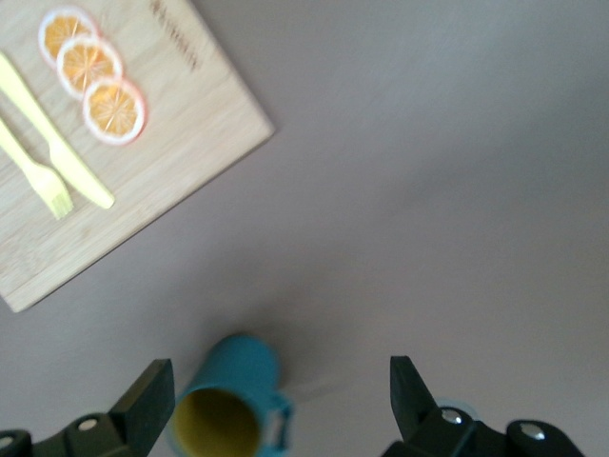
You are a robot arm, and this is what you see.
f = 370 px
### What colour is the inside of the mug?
The inside of the mug is yellow.

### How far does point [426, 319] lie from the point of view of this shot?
362 millimeters

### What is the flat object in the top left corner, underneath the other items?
A wooden cutting board

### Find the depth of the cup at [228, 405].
349 millimeters

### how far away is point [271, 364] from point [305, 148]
210 millimeters

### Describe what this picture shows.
A robot gripper is over a grey surface with a mug near its jaws and a wooden board holding a knife, a fork and three citrus slices.

